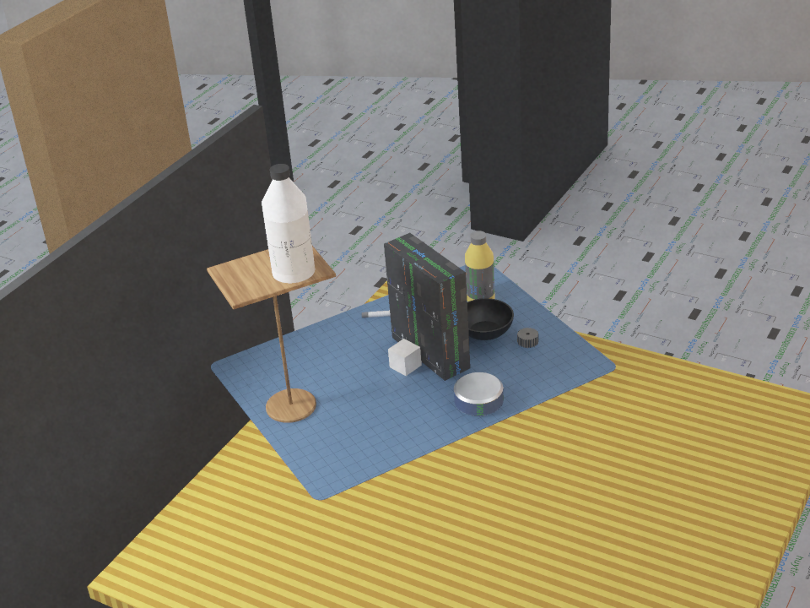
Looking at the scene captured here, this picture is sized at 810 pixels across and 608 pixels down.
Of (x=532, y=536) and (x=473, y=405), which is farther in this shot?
(x=473, y=405)

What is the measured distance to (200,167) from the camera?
2400 mm

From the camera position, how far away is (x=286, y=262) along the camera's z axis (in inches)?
81.40

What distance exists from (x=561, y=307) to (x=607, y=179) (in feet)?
2.675

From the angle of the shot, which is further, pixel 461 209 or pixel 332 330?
pixel 461 209

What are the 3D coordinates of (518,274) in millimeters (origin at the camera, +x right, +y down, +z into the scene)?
(368, -94, 4247)

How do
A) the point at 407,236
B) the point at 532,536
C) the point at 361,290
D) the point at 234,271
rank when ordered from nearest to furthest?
the point at 532,536, the point at 234,271, the point at 407,236, the point at 361,290

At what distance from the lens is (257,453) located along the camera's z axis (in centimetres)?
219.5

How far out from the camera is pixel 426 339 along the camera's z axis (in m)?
2.318

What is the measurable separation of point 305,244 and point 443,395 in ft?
1.331

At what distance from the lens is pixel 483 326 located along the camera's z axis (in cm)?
243.9

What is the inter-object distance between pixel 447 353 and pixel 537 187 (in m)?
2.195

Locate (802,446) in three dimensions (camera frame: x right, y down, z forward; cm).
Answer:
(64.4, 23.0, 212.0)

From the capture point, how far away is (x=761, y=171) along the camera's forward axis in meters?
4.681

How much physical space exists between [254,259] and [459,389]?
41.5 centimetres

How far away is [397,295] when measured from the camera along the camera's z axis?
2347 millimetres

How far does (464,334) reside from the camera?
229.4 cm

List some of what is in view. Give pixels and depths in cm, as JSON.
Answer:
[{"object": "bottle", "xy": [288, 228], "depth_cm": 203.2}, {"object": "block", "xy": [404, 357], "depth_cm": 231.6}]
